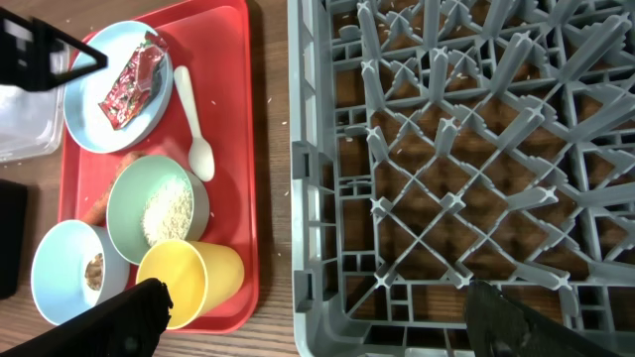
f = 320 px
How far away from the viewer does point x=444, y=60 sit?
About 23.2 cm.
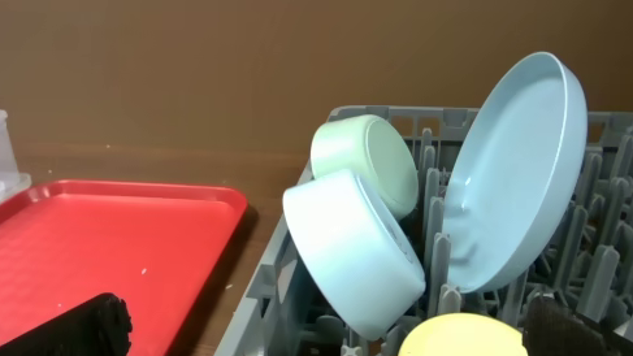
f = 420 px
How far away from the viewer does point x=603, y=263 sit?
About 26.9 cm.
